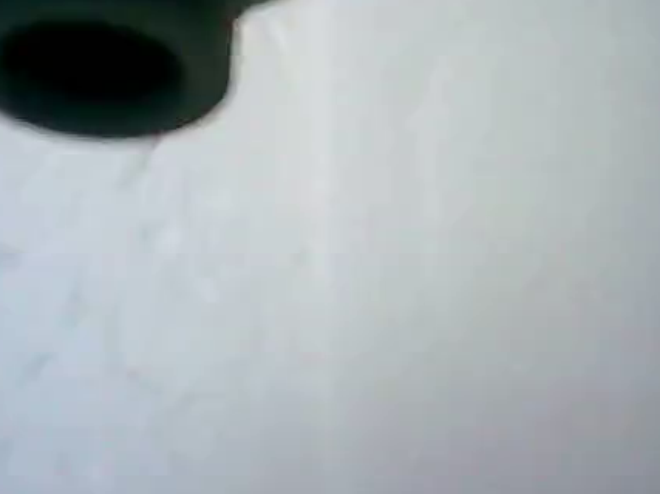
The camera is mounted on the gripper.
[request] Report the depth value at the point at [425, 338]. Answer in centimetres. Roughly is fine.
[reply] Close to 26 centimetres.
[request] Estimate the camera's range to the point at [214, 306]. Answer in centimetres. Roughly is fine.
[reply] It's 26 centimetres away.
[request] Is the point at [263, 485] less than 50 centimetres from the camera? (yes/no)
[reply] Yes
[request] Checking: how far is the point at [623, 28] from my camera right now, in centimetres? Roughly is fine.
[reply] Approximately 23 centimetres.
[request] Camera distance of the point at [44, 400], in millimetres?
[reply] It's 265 millimetres away.
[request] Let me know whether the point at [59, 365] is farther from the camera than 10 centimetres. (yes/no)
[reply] Yes
